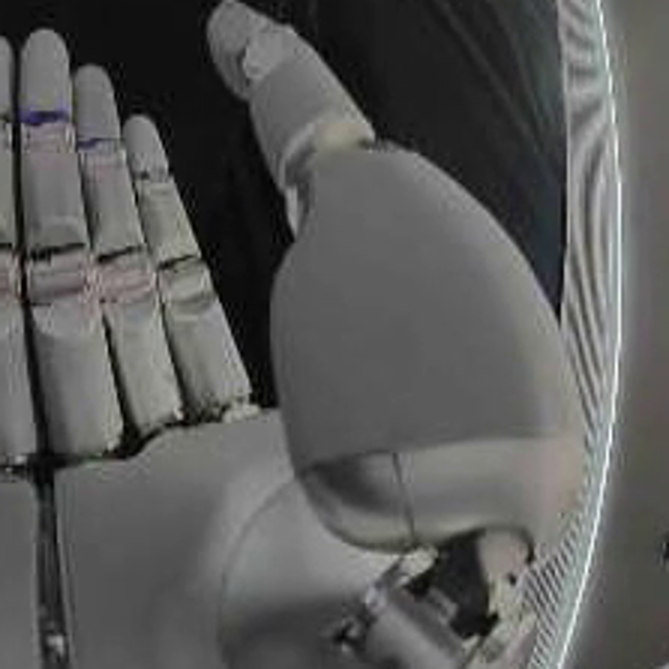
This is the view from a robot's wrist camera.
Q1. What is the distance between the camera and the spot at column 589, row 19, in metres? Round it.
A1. Roughly 1.36 metres.

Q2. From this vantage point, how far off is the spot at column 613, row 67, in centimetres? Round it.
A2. About 126 centimetres from the camera.

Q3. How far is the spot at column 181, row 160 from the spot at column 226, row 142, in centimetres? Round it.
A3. The distance is about 8 centimetres.

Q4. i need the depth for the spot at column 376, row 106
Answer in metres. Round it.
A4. Maybe 0.72 metres.

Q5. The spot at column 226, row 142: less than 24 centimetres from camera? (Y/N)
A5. N

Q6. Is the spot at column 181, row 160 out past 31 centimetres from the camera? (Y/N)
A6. Y

